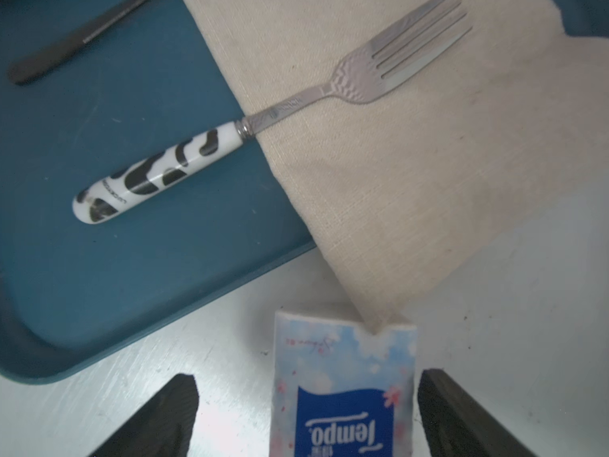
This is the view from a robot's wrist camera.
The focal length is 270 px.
Question: Does the cow-patterned fork seen at (x=157, y=176) lie within pixel columns width / 2 to width?
Answer: No

Question: Would the beige cloth seen at (x=426, y=143) get closer to the centre if the camera's view shifted left?
Answer: No

